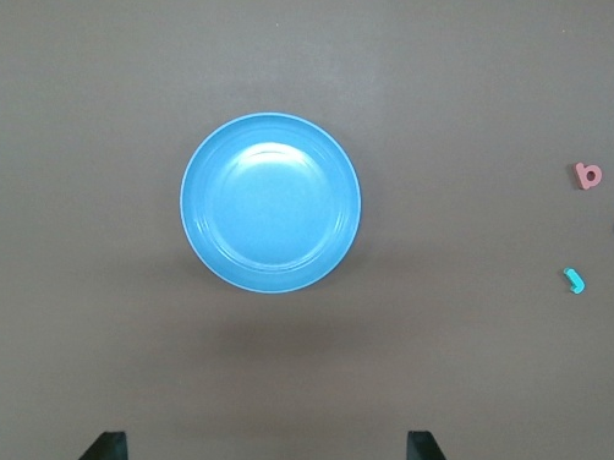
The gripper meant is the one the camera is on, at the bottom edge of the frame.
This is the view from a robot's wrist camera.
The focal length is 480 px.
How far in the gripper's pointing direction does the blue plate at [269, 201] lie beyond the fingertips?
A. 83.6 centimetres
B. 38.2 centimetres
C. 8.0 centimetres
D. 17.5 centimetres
B
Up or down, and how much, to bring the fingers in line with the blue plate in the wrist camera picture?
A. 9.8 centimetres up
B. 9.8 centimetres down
A
